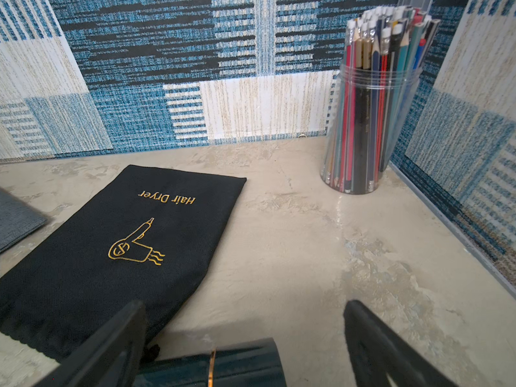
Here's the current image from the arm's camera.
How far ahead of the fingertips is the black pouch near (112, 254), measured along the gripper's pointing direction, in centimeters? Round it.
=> 14
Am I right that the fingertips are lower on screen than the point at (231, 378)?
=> No
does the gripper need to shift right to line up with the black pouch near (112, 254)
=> No
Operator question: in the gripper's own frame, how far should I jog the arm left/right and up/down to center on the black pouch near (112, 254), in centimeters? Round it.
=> left 16, down 9
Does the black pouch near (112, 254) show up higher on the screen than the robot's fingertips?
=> Yes
